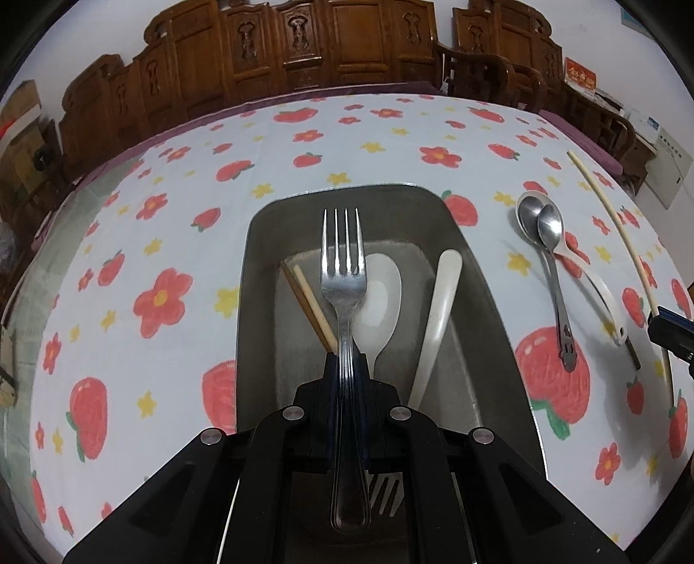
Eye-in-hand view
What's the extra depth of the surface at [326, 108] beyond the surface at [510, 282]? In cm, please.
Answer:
approximately 22.0 centimetres
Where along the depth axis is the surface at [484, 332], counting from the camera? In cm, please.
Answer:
approximately 12.8 centimetres
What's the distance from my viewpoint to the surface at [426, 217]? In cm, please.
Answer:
approximately 17.1 centimetres
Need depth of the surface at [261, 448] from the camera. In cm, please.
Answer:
approximately 6.3 centimetres
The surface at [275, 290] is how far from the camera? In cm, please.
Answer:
approximately 18.6 centimetres
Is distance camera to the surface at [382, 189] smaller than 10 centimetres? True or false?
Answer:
false
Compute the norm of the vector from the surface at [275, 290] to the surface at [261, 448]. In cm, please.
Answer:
approximately 13.5 centimetres
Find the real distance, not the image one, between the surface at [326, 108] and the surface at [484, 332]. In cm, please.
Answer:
approximately 46.8 centimetres
